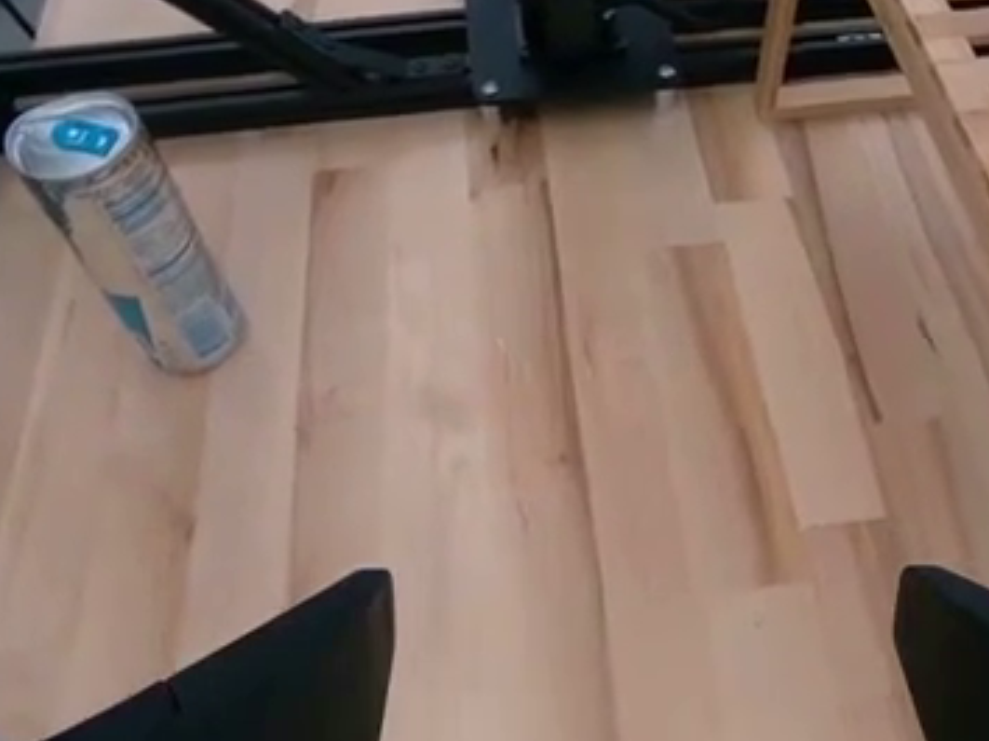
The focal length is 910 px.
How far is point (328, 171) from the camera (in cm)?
53.5
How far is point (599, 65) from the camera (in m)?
0.540
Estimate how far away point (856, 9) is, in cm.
57.8
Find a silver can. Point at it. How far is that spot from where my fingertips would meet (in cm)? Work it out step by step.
Where the fingertips would meet: pixel (656, 598), depth ≈ 10.9 cm
Silver can: pixel (85, 157), depth ≈ 35.4 cm
Ahead = object depth − fingertip depth = 35.4 − 10.9 = 24.5 cm
Right of the fingertips ≈ -20.1 cm
Down from the fingertips ≈ -13.1 cm
Distance = √(ahead² + right² + down²) = √(24.5² + (-20.1)² + (-13.1)²) = 34.3 cm
